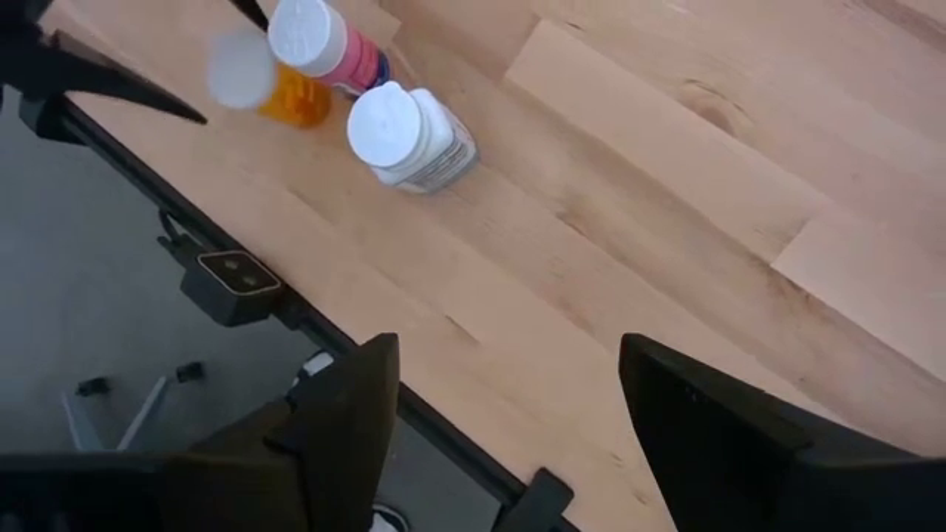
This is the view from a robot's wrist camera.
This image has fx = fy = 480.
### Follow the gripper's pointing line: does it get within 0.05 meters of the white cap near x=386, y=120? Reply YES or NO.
NO

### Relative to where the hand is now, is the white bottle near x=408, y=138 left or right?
left

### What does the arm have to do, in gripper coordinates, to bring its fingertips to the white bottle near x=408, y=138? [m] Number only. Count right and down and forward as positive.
[-0.040, -0.034, 0.141]

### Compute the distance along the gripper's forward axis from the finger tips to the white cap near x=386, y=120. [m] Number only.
0.146

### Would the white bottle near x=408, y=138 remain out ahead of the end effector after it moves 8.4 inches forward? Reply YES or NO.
NO

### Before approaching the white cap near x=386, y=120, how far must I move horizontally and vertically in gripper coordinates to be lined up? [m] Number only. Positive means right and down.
[-0.051, -0.042]

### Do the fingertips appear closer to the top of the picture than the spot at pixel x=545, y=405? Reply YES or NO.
YES

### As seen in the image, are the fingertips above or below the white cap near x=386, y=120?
below

